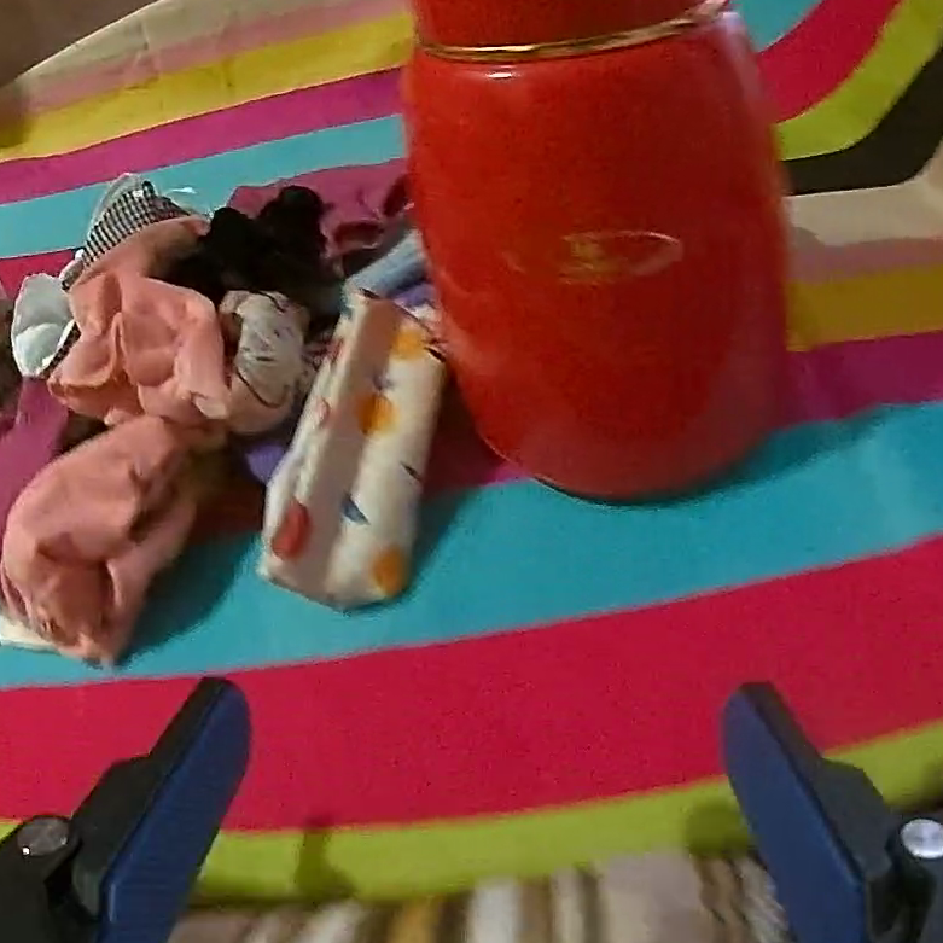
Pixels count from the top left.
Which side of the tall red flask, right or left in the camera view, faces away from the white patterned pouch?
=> right
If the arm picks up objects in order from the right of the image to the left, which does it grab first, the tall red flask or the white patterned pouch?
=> the tall red flask
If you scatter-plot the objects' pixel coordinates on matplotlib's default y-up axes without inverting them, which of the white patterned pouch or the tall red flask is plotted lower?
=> the tall red flask
